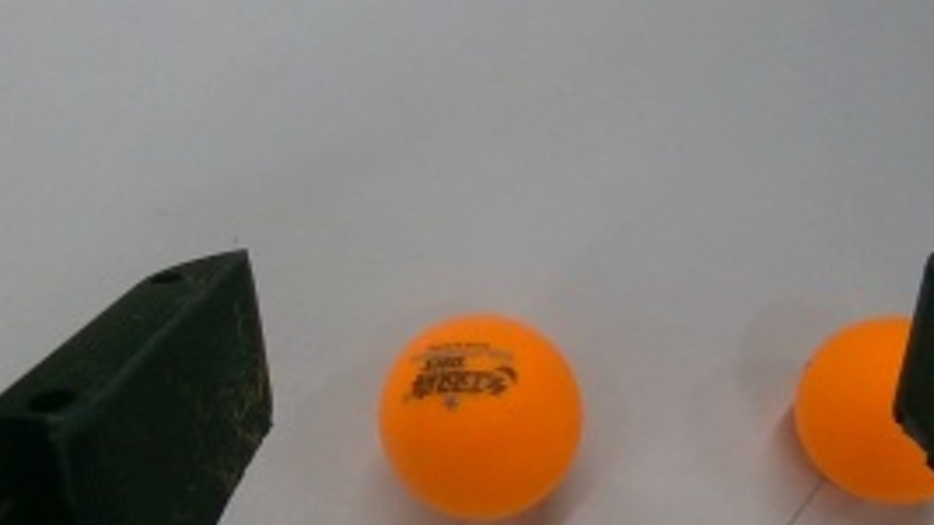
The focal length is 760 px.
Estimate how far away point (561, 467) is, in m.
0.142
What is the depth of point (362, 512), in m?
0.158
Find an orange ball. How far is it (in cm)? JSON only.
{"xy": [480, 397], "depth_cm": 13.1}
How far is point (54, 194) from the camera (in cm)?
18.6
